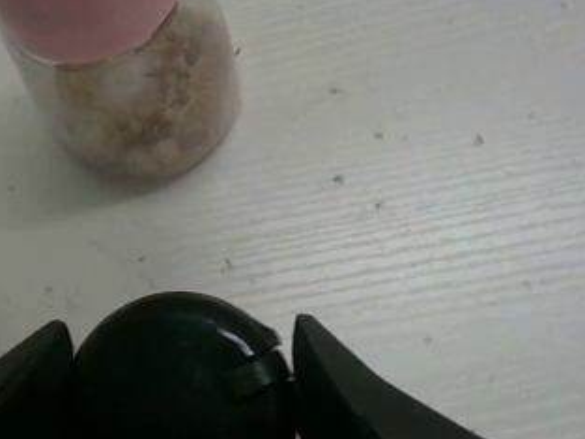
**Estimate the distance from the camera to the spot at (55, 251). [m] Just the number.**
0.232

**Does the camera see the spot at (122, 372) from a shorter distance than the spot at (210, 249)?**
yes

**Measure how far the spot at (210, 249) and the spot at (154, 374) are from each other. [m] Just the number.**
0.112

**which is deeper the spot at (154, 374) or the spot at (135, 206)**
spot at (135, 206)

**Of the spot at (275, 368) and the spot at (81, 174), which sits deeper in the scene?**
spot at (81, 174)

